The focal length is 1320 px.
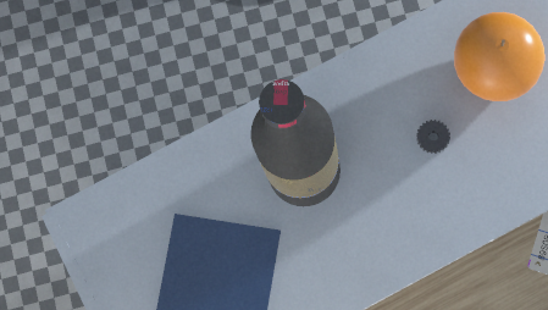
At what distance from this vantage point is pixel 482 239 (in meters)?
1.070

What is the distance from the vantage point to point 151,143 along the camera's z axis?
145.1 centimetres

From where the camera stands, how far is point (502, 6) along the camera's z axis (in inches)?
43.68

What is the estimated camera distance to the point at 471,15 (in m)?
1.110

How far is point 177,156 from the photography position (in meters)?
1.107

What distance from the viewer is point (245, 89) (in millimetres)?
1455

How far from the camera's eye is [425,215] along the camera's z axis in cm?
107.8

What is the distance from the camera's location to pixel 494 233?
1.070 meters
